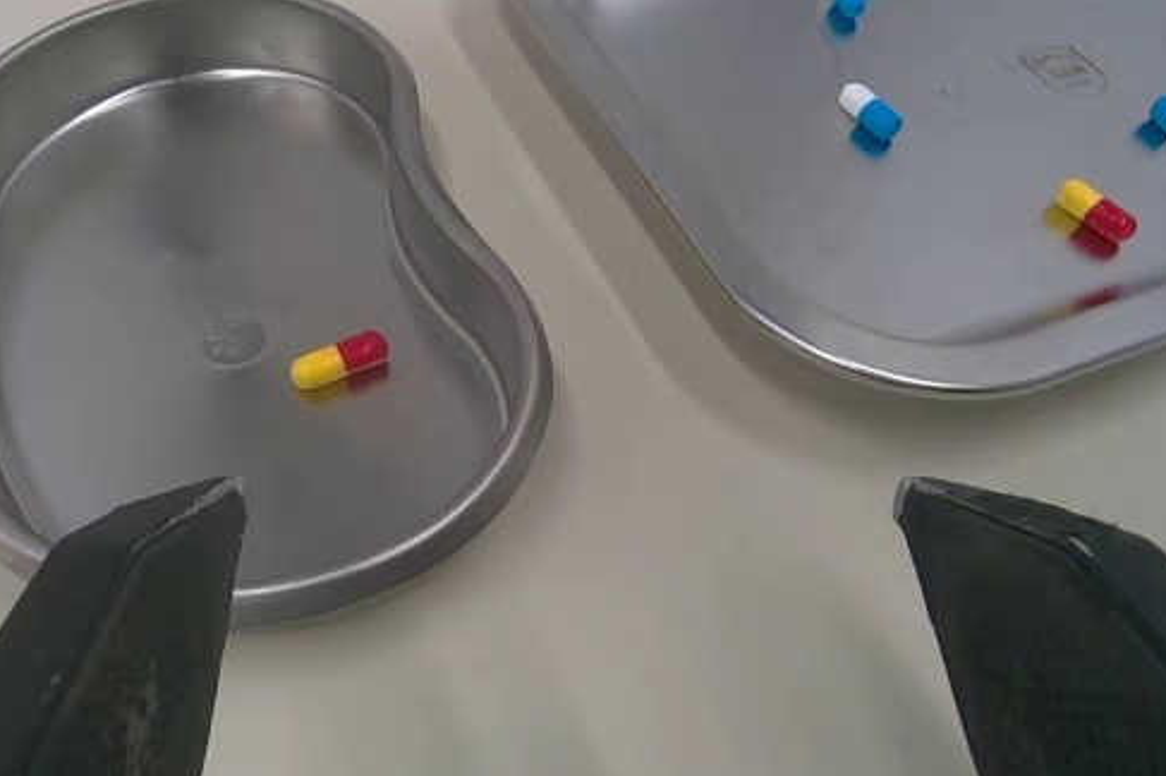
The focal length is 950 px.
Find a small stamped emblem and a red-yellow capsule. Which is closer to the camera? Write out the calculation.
Small stamped emblem: pixel (1069, 73), depth ≈ 27.1 cm
Red-yellow capsule: pixel (365, 348), depth ≈ 19.7 cm
Compare the depths: 19.7 < 27.1
Closer: red-yellow capsule
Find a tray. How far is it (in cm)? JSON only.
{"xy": [180, 192], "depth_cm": 22.9}
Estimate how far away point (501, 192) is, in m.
0.235
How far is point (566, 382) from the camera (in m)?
0.202
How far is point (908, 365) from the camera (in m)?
0.173
